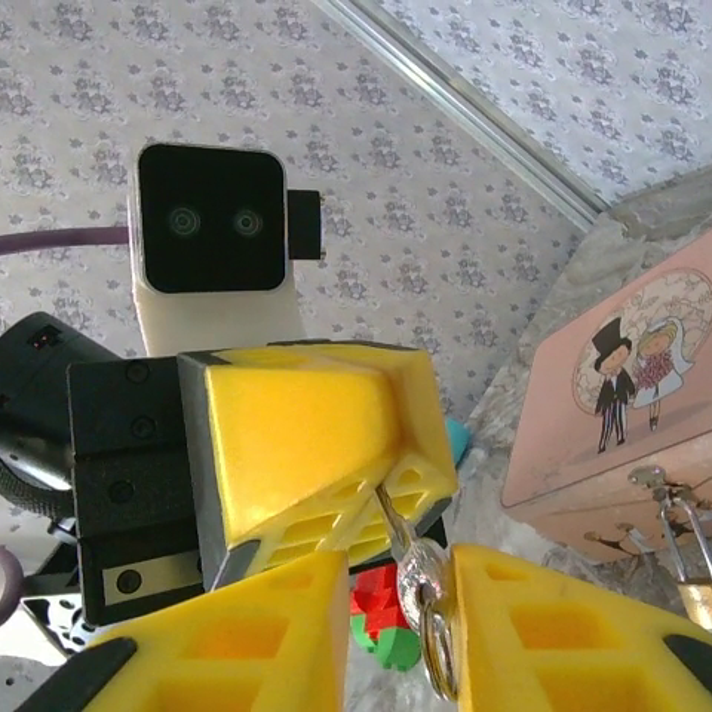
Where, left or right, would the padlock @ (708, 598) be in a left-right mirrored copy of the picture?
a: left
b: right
a
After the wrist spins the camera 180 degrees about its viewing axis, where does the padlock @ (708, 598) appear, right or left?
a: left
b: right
a
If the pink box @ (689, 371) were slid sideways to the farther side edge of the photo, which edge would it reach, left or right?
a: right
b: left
b
